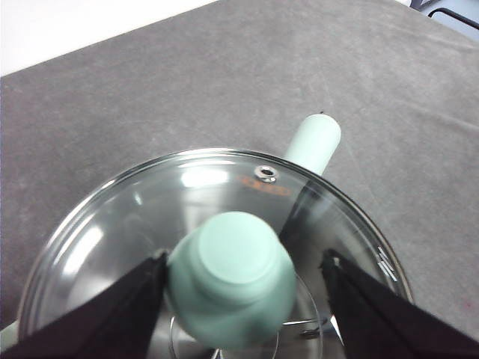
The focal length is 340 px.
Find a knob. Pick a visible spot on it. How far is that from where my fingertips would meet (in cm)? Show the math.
Where the fingertips would meet: at (247, 261), depth ≈ 12.3 cm
Knob: at (230, 278), depth ≈ 10.6 cm
Forward = object depth − fingertip depth = 10.6 − 12.3 = -1.7 cm
Right of the fingertips ≈ -0.5 cm
Down from the fingertips ≈ 0.1 cm
Distance = √(forward² + right² + down²) = √((-1.7)² + (-0.5)² + 0.1²) = 1.8 cm
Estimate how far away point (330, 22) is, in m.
0.581
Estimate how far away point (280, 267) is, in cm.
11.7
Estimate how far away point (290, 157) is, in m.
0.237
